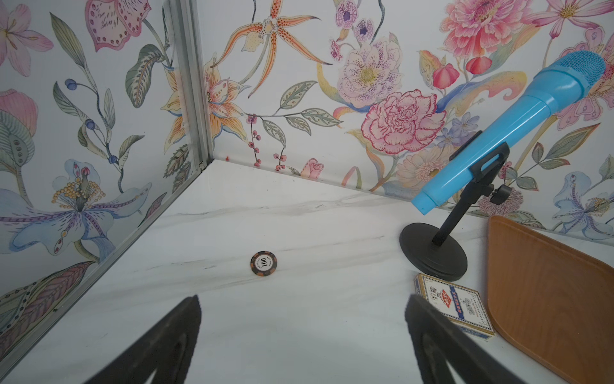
Question: To set a cup down as far from the blue microphone as possible, which side of the image should it go on, right or left?
Answer: left

Question: Splitting the image down the middle, would the left piece hold less or more of the blue microphone than the right piece?
Answer: less

Question: If fog creeps into the image from the bottom edge, which of the blue microphone or the poker chip at (263, 264) is swallowed first?
Answer: the poker chip

Question: If you pan a magnifier downward starting at the photo's top edge, which of the blue microphone or the poker chip at (263, 264) does it pass over first?
Answer: the blue microphone

